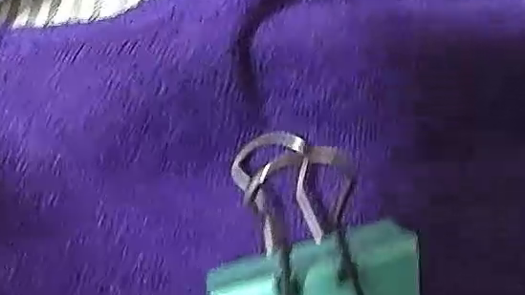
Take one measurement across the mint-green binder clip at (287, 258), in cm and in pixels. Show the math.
True size ≈ 3.9 cm
Endpoints: (207, 280), (402, 229)
Apparent size = sqrt((402 - 207)^2 + (280 - 229)^2) = 202 px
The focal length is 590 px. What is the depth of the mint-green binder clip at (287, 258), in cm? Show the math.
Depth = focal length * true size / apparent size = 590 * 3.9 / 202 = 11.4 cm
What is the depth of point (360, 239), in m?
0.114
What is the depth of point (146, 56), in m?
0.116
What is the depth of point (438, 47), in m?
0.125
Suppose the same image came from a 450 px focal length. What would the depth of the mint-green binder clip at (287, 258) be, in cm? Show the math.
Depth = focal length * true size / apparent size = 450 * 3.9 / 202 = 8.7 cm
